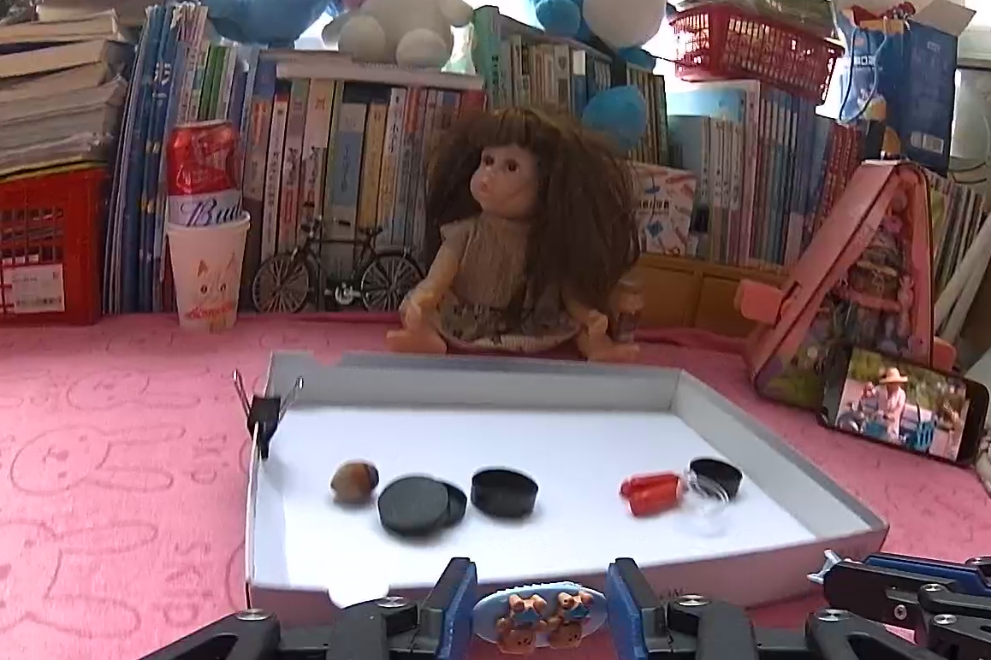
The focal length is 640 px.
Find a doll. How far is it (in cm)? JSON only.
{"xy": [533, 238], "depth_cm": 53.4}
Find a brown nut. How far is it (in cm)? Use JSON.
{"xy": [358, 477], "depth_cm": 29.5}
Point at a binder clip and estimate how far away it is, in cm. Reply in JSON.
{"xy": [267, 411], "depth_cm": 29.7}
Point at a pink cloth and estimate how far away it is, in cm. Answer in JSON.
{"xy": [58, 496], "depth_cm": 25.0}
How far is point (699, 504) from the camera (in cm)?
36.2
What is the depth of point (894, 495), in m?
0.42
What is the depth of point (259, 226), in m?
0.56
